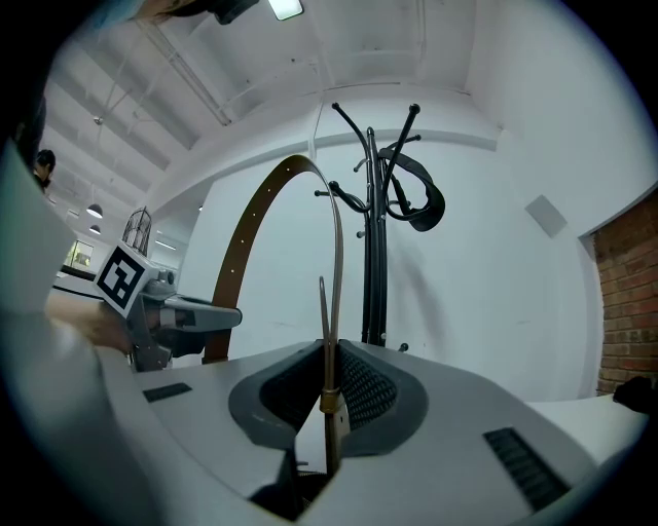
> At what distance from the camera does the spot at (228, 226) appear in centimeters?
90.4
> Length of the straight line joining the spot at (309, 243) and the spot at (357, 224) in centimeters?
23.1
> From where this photo was taken, how far away is the spot at (224, 152) in centimeters?
125.0
> Distance, the spot at (421, 213) to the spot at (228, 226) in centimeters?
106.3
> the camera and the spot at (421, 213) less than 60 cm apart? (Y/N)
Y
> Is the spot at (329, 143) less than 38 cm out from the lens? (Y/N)
N
> distance from camera to the spot at (309, 243) in centimeters?
70.3
